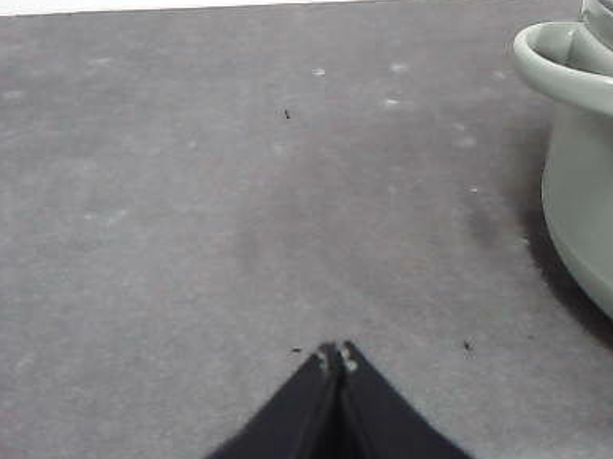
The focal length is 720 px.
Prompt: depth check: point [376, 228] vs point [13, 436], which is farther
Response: point [376, 228]

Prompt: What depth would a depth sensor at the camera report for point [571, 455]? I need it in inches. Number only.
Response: 10.2

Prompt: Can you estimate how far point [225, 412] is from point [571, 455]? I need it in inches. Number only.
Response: 5.2

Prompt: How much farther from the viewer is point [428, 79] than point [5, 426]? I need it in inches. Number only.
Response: 11.1

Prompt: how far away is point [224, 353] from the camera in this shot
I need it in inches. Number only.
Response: 12.4

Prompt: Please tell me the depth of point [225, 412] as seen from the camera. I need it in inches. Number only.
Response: 11.3

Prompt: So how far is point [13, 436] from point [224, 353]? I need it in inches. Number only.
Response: 3.4

